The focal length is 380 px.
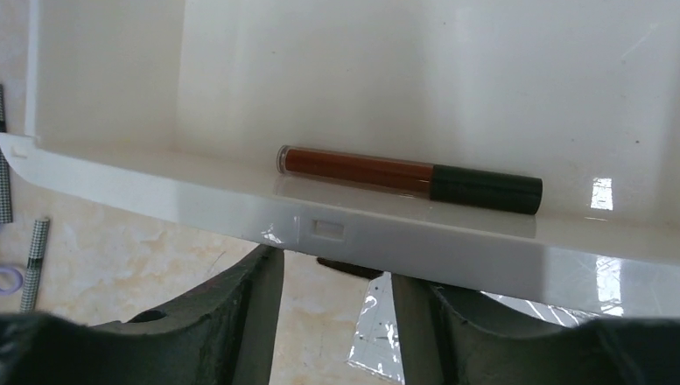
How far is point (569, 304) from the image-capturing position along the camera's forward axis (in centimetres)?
8.9

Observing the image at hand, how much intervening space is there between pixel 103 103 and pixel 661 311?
0.672 ft

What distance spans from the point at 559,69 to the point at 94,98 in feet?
0.618

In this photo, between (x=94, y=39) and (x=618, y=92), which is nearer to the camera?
(x=618, y=92)

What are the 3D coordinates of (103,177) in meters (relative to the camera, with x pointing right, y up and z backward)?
(-0.081, 0.005, -0.130)

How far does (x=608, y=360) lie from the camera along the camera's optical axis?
0.033m

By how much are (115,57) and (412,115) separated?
132 mm

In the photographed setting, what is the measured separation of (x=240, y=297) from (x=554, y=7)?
149 mm

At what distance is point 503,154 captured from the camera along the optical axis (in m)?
0.145

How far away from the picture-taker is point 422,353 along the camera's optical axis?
90mm

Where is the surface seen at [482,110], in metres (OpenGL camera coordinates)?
(0.056, 0.032, -0.147)

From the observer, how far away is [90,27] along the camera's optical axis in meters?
0.157

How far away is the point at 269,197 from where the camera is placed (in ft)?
0.360

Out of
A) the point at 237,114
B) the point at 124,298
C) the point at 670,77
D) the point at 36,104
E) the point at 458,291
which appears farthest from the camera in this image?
the point at 124,298

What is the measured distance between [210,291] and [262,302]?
1.8 centimetres

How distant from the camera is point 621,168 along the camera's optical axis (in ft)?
0.436

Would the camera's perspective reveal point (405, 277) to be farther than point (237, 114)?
No

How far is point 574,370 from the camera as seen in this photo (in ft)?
0.122

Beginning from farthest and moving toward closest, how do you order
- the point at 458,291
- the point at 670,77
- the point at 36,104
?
the point at 36,104 > the point at 670,77 > the point at 458,291

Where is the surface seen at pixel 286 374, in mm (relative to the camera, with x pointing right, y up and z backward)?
(-38, -131, -271)

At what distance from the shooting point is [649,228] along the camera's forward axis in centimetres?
12.7

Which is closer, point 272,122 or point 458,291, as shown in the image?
point 458,291

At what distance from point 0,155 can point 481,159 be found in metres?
0.423
